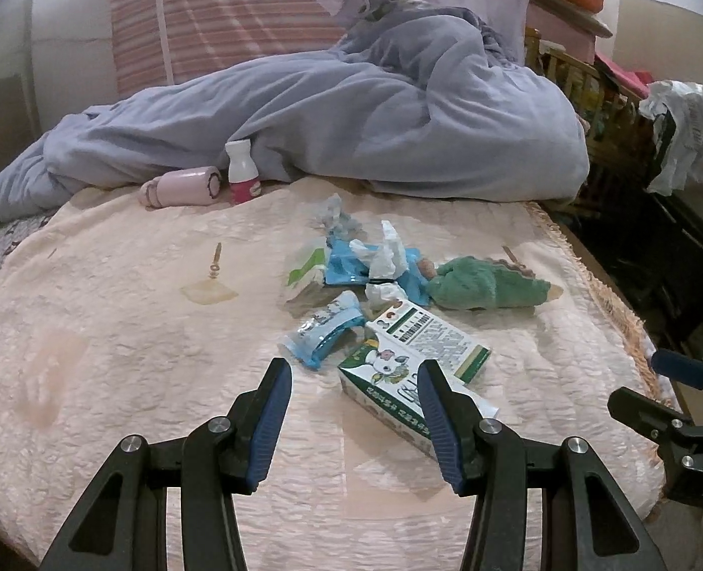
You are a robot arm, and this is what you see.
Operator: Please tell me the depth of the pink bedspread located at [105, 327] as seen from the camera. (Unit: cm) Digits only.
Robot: 27.3
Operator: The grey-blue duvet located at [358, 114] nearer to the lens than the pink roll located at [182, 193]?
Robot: Yes.
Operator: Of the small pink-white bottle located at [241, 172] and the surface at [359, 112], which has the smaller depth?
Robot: surface at [359, 112]
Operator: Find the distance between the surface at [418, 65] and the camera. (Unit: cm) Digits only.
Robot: 37.4
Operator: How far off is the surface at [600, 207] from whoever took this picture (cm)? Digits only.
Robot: 100.5
